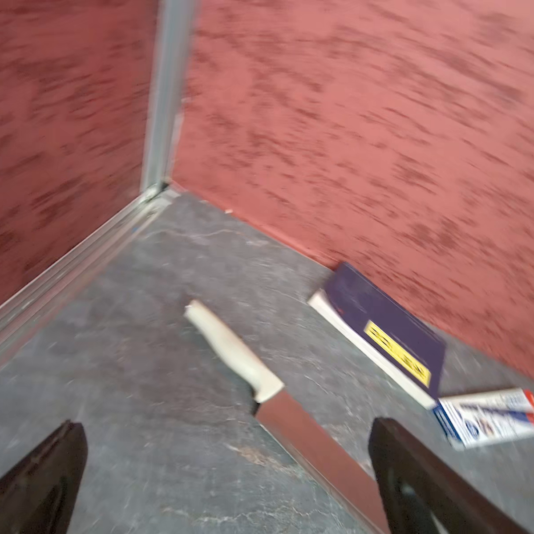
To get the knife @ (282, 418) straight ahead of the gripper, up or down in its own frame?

Move down.

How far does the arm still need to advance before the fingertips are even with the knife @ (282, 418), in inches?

About 5.6 in, forward only.

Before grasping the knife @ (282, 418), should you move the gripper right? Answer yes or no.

yes

